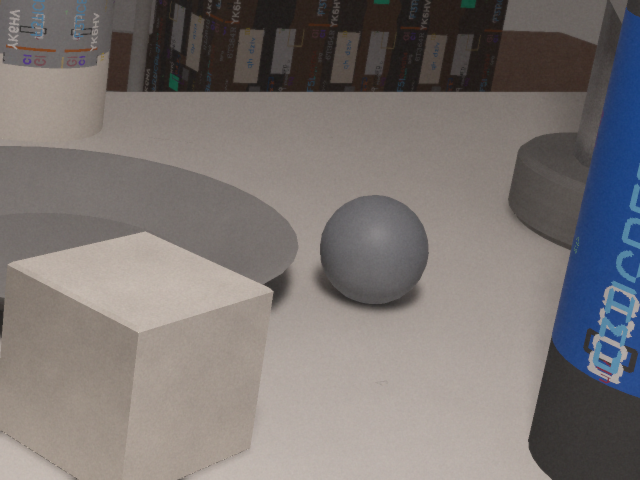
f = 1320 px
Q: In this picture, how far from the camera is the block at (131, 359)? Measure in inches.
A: Estimated at 14.2 inches.
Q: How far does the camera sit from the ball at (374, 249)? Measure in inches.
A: Around 20.6 inches.
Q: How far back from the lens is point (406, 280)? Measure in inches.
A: The camera is 21.0 inches from point (406, 280).
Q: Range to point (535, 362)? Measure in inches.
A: Depth: 20.4 inches.
